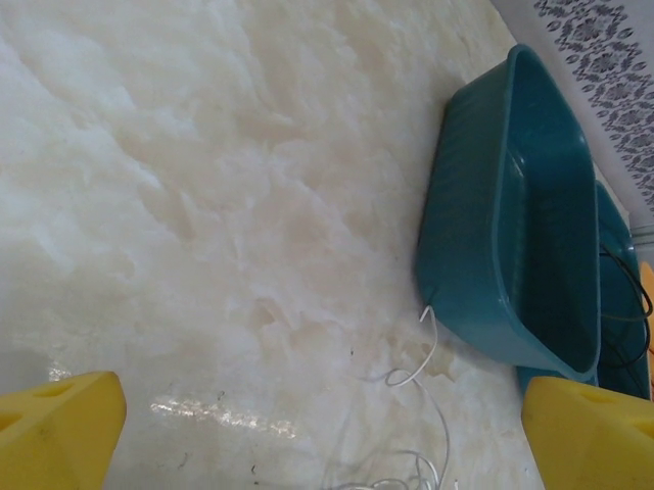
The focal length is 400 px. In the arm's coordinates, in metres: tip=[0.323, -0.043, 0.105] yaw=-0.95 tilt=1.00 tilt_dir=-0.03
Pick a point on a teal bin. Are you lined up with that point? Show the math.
Teal bin: pixel (507, 254)
Going straight down, the gripper lands at: (165, 379)
Gap right in the picture ≈ 0.296 m
Gap up in the picture ≈ 0.103 m
Picture right, in the arm's axes = (cos(yaw), sin(yaw)) = (cos(-0.95), sin(-0.95)) = (0.582, -0.813)
Picture up, in the arm's axes = (-sin(yaw), cos(yaw)) = (0.813, 0.582)
Move = gap right · picture right + gap up · picture up = 0.296 · (0.582, -0.813) + 0.103 · (0.813, 0.582) = (0.256, -0.181) m
Target = tip + move = (0.323, -0.043) + (0.256, -0.181) = (0.579, -0.224) m
Length of the move = √(0.256² + (-0.181)²) = 0.314 m
Lined up (within 0.02 m)? 0.314 ≥ 0.02, so no
